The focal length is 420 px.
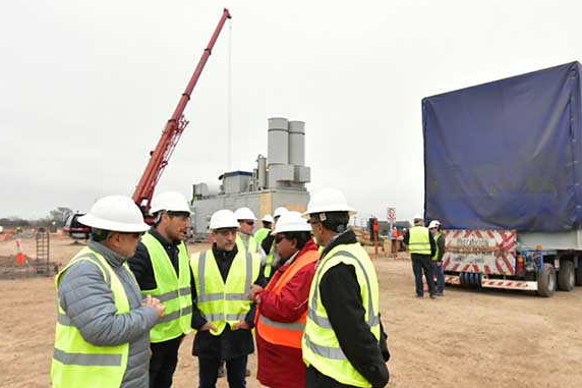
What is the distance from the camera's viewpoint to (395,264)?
17058mm

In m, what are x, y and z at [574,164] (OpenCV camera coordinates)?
(5.70, -0.59, 8.02)

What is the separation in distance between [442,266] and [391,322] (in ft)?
10.7

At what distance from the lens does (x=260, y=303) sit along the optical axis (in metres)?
2.61

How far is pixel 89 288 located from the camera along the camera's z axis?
1.90 metres

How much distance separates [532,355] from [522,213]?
442 centimetres

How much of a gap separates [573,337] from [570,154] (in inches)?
157

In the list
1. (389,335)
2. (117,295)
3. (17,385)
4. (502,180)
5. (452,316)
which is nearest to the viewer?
(117,295)

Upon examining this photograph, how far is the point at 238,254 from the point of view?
131 inches

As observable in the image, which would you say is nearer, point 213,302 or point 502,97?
point 213,302

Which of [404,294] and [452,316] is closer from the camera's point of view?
[452,316]

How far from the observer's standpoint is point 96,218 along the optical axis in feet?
6.83

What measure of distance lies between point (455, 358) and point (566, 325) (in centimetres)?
283

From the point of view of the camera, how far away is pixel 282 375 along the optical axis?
2.44 metres

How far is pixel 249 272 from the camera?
10.8 ft

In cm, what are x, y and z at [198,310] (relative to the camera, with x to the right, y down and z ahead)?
(-70, 88, 323)

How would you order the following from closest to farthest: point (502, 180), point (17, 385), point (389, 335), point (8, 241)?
point (17, 385)
point (389, 335)
point (502, 180)
point (8, 241)

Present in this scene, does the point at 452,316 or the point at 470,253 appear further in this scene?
the point at 470,253

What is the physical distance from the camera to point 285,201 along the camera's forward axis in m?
21.7

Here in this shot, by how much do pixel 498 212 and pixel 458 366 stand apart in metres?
5.28

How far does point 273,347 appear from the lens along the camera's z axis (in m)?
2.53

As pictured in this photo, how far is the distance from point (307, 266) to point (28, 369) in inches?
169

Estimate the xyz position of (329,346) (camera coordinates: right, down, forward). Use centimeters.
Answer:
(18, 73, 199)
